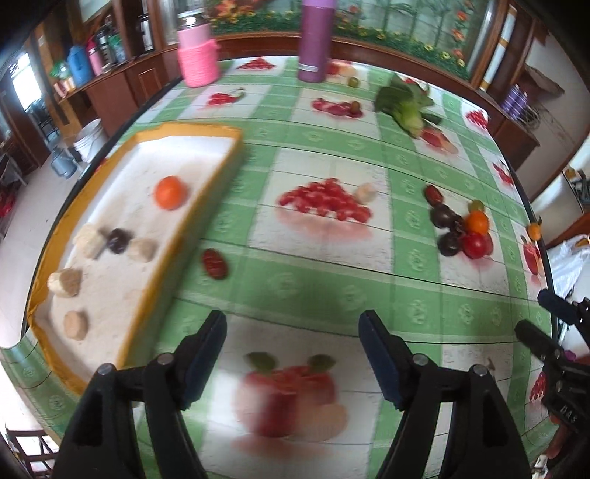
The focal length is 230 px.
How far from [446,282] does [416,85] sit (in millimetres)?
330

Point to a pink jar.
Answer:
(197, 55)

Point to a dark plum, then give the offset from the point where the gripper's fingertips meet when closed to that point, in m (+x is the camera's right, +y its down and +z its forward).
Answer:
(119,240), offset (-0.171, -0.048, 0.047)

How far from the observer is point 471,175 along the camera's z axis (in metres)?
0.271

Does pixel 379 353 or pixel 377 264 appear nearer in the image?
pixel 379 353

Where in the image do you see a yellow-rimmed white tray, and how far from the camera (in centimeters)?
(207, 191), 17.3 centimeters

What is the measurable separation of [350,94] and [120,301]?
47.9 cm

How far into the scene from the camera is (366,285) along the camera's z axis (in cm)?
18.8

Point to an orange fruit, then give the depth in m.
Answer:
(477, 222), 0.197 m

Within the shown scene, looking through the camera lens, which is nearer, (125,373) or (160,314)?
(125,373)

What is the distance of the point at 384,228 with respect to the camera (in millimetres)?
213

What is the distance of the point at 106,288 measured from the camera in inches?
6.73

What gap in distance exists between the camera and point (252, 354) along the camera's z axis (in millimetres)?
159

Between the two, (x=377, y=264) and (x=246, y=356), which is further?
(x=377, y=264)

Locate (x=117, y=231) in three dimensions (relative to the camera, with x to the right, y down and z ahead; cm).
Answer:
(-17.6, -2.2, 17.8)

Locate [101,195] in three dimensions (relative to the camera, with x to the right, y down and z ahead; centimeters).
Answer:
(-25.3, -7.7, 21.4)

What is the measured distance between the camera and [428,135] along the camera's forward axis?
30.4 centimetres

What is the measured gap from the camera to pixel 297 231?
0.206m

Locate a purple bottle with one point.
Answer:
[313, 40]

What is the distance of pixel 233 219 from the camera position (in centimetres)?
20.9

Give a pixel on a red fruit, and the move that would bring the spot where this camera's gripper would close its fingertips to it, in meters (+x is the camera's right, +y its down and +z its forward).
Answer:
[214,263], offset (-0.063, -0.027, 0.047)

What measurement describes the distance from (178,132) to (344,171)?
0.208 metres

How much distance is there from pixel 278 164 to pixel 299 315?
0.167 m
